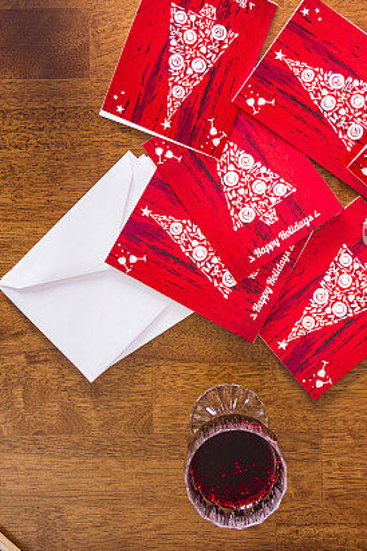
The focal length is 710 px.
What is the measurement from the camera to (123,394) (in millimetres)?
1026

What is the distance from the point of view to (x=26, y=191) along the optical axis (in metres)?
1.01

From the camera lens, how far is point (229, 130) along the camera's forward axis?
0.98 metres

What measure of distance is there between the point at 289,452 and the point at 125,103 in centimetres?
54

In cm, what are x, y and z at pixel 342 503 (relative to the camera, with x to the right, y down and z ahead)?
(23, 32, 103)

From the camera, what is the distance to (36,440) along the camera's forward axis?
1.04 m

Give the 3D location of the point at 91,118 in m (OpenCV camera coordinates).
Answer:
(-0.13, -0.22, 0.99)

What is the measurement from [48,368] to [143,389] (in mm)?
138

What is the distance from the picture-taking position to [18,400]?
1.04m

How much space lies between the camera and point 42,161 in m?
1.00

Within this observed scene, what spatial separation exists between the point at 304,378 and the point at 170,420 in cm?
20

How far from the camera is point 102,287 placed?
102 cm

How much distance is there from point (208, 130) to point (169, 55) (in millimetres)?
117

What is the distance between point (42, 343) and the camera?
1028 millimetres

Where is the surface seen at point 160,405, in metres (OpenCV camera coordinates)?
(-0.03, 0.18, 1.03)

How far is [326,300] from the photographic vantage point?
1001 mm

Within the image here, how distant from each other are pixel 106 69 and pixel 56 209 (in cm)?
21

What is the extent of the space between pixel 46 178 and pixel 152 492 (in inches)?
18.4
